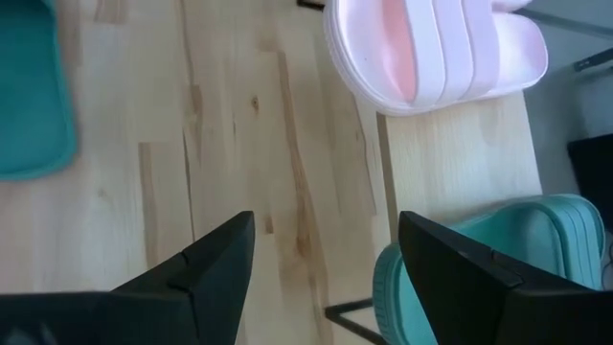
Measure the sideways offset of the pink slide at <431, 54> from the jaws. Roughly is fine.

8 centimetres to the right.

how far ahead along the gripper direction is the pink slide at <431, 54>
Roughly is fine.

Approximately 14 centimetres.

In the hand cam, gripper up or down to aim squarely at the pink slide at <431, 54>?

Up.

